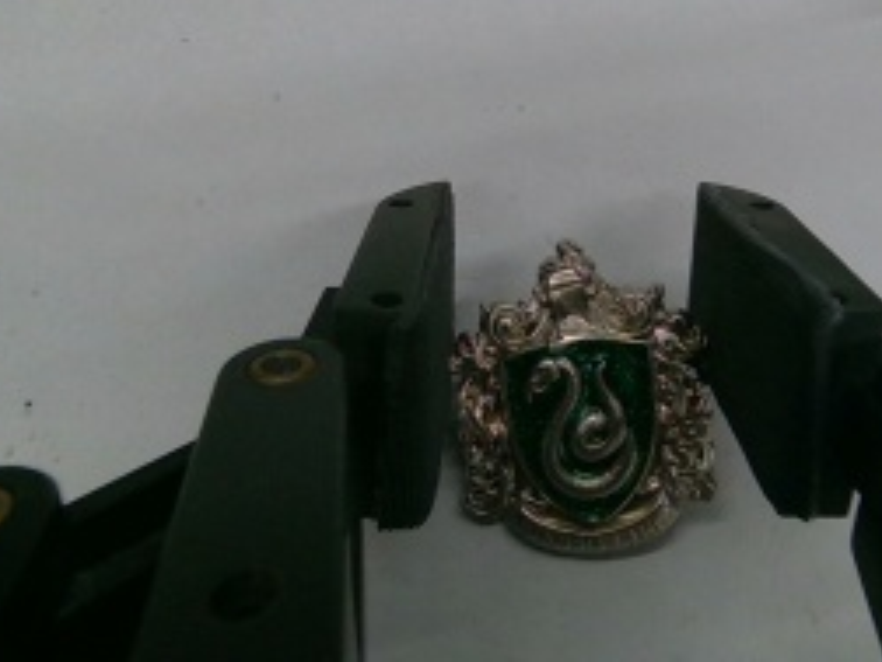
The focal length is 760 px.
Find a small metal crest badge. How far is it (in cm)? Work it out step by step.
Pixel: (586, 401)
Endpoints: (459, 408), (704, 388)
Apparent size = √((704 − 459)² + (408 − 388)²) = 246 px
True size ≈ 3.0 cm
Distance from the camera = focal length × true size ÷ apparent size = 760 × 3.0 ÷ 246 = 9.3 cm
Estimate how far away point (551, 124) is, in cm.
12.5
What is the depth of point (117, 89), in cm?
12.3
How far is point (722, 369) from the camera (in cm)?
9.4
